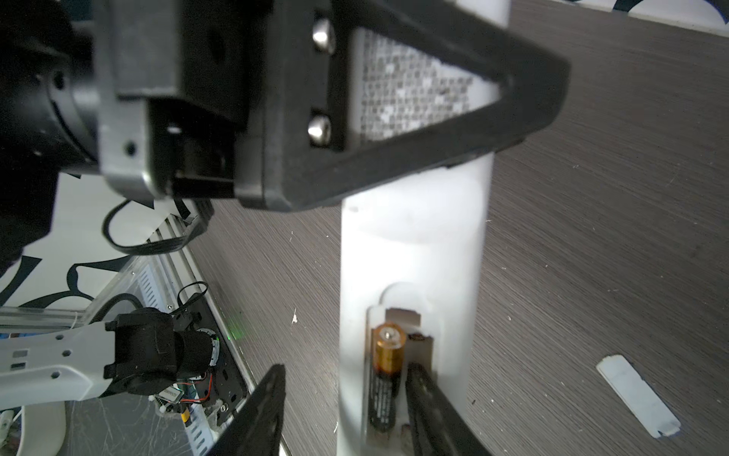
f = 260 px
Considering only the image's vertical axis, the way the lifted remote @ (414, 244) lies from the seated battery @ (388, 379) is up.
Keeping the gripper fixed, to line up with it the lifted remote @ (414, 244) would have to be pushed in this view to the left.
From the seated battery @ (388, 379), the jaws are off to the left as seen in the photo.
